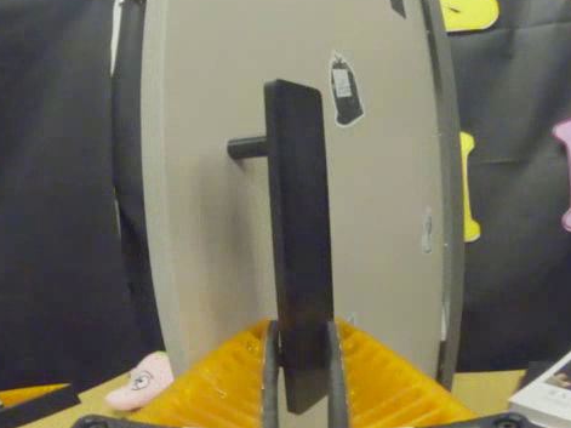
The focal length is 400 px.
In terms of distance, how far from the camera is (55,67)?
64.8 cm

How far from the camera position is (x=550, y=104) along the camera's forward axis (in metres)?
0.595

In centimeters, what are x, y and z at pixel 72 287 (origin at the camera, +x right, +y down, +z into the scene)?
(-44.0, 18.4, 70.4)

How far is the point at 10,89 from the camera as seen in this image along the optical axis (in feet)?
1.885

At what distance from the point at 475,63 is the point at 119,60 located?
77.9cm

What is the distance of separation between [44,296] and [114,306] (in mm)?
168

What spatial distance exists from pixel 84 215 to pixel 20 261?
0.179 meters

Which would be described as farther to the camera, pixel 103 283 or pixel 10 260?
pixel 103 283

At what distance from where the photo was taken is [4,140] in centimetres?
58.2

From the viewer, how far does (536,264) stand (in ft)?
2.100

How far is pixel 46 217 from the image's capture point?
66.3 cm

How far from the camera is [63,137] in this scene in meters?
0.685

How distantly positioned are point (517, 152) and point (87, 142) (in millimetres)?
869

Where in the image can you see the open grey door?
[272, 93]

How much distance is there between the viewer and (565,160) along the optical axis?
23.41 inches

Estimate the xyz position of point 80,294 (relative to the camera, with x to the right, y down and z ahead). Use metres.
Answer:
(-0.428, 0.200, 0.719)
